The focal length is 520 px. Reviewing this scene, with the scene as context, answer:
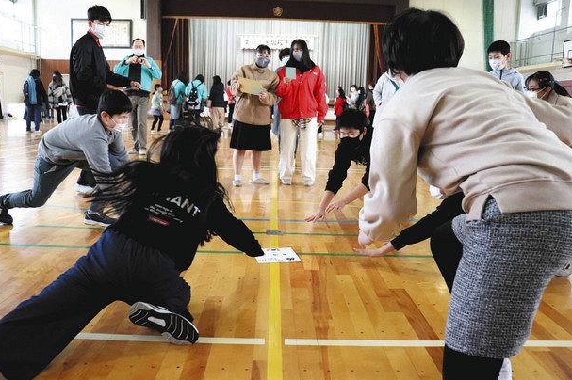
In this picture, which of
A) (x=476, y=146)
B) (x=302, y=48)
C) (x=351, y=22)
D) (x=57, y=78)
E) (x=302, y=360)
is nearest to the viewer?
(x=476, y=146)

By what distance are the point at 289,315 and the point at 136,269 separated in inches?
29.8

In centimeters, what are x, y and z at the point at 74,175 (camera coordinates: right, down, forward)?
(-251, -17, 617)

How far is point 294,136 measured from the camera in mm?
5951

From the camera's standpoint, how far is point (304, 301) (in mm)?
2555

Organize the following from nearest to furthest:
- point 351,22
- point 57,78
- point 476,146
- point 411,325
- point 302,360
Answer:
point 476,146 < point 302,360 < point 411,325 < point 57,78 < point 351,22

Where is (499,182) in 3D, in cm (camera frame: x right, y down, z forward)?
(48, -2, 116)

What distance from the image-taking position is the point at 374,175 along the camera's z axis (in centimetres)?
132

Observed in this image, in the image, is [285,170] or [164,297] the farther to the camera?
[285,170]

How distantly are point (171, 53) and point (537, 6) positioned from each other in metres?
13.2

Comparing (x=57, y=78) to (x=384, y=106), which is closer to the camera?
(x=384, y=106)

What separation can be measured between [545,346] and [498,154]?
4.43 ft

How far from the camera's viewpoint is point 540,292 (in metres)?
1.24

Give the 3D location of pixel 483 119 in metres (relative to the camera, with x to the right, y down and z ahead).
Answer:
(0.46, -0.16, 1.20)

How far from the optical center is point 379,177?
1.31 m

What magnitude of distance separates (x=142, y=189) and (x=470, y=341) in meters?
1.31

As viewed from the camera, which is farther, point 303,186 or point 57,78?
point 57,78

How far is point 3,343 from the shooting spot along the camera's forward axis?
1.72 meters

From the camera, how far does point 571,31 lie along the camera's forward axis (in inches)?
604

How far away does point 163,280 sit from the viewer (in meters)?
2.06

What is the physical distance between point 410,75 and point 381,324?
132 cm

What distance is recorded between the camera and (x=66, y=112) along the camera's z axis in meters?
15.6

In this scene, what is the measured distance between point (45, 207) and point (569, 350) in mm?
3980
